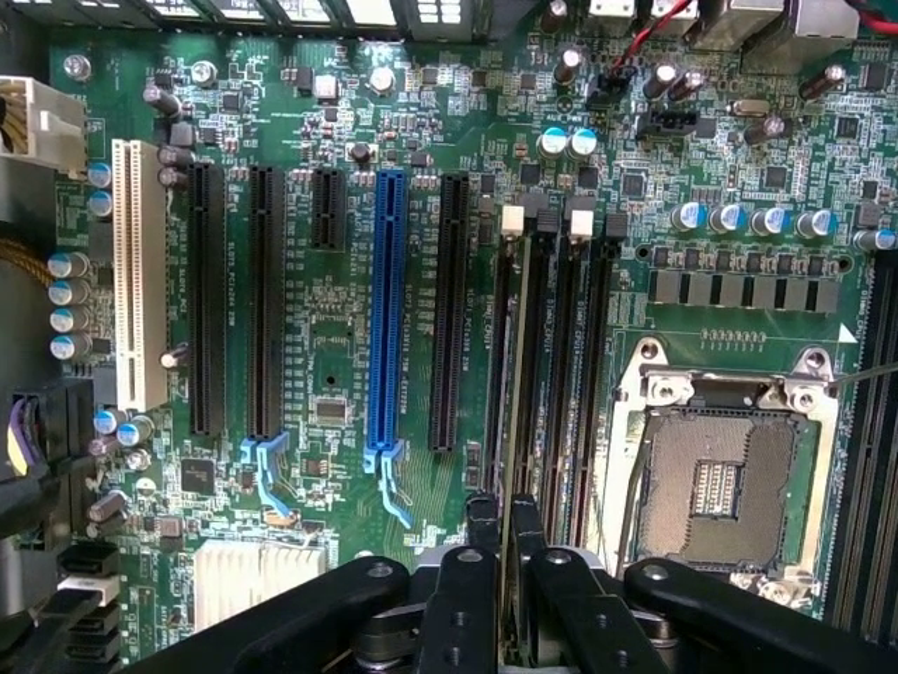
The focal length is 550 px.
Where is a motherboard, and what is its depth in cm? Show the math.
Location: (397, 280)
Opposite edges: (53, 345), (864, 326)
Span in the image = sqrt((864 - 53)**2 + (345 - 326)**2) = 811 px
Real span ~ 26.9 cm
Distance = focal length * real span / span in the image = 550 * 26.9 / 811 = 18.2 cm
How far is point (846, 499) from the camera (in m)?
0.189
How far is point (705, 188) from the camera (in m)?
0.178
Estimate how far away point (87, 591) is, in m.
0.193
